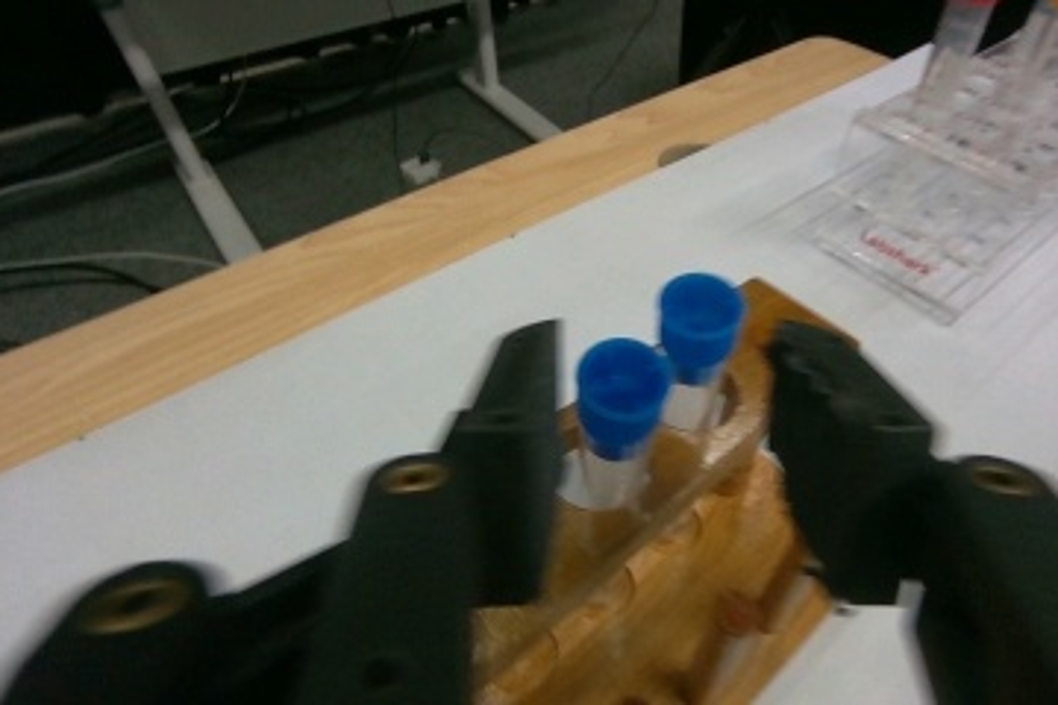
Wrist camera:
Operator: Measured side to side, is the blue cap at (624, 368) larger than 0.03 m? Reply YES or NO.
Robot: NO
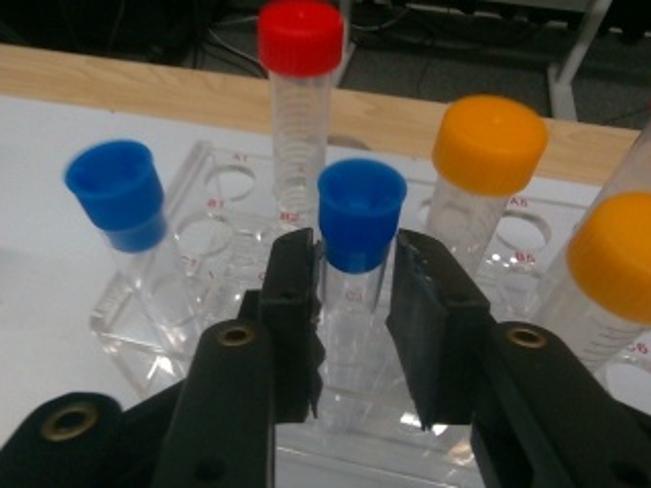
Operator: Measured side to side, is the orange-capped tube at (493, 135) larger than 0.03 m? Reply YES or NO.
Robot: NO
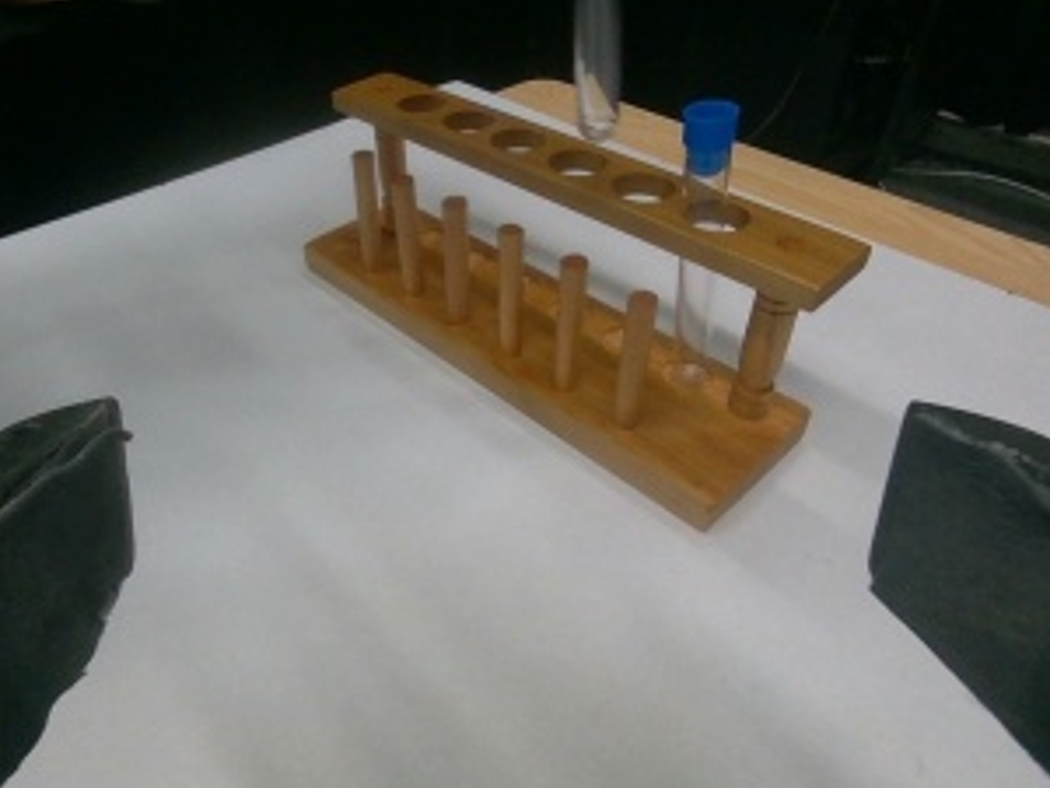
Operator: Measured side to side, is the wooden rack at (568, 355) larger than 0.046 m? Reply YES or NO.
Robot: YES
